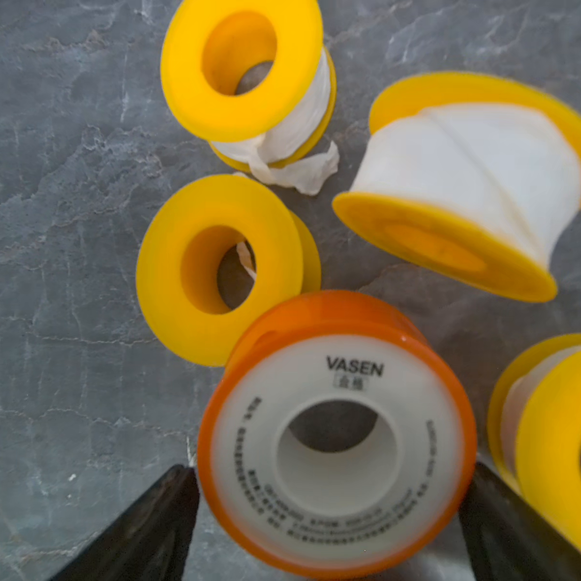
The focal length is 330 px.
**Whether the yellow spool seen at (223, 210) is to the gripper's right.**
Nope

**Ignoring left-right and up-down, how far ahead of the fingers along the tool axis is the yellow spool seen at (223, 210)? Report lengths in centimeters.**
4.3 centimeters

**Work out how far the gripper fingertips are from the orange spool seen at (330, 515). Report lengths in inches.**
0.4 inches

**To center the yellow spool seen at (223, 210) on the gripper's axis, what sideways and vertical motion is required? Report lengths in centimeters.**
Left: 3.3 centimeters; up: 6.3 centimeters

